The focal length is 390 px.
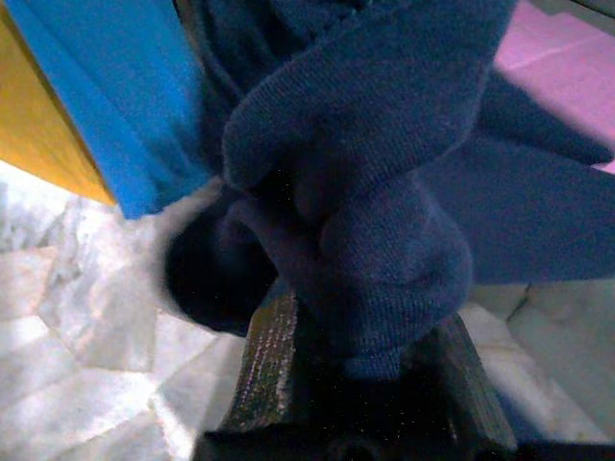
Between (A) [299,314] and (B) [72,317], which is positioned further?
(B) [72,317]

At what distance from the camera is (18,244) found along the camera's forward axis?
41.46 inches

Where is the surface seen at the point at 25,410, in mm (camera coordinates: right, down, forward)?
(-585, 381, 799)

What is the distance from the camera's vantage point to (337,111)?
56 mm

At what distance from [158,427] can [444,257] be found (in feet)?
2.78

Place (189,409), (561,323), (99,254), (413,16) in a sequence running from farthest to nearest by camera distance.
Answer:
(99,254) > (189,409) > (561,323) > (413,16)

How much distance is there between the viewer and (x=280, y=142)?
0.197ft

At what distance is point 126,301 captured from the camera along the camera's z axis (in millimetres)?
916

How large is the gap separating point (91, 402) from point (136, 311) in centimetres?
20.1

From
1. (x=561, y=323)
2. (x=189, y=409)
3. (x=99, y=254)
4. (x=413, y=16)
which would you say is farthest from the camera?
(x=99, y=254)

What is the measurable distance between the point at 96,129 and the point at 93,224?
47.3cm

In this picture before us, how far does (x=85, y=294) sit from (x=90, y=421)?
0.988 feet

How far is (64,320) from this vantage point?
904 millimetres

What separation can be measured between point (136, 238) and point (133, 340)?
282 mm

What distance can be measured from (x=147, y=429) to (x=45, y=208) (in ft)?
2.43

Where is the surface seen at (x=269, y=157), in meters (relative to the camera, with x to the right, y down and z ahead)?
(-0.006, -0.011, 0.062)

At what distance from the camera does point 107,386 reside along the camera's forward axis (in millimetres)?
804

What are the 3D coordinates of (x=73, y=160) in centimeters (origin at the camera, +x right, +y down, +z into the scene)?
(-46.8, -13.1, 76.8)

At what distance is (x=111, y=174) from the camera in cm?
75.6

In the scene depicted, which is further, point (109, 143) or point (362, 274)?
point (109, 143)

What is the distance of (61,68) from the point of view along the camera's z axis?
0.60 m

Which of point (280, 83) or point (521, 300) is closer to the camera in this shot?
point (280, 83)

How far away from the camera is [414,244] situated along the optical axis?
58 millimetres
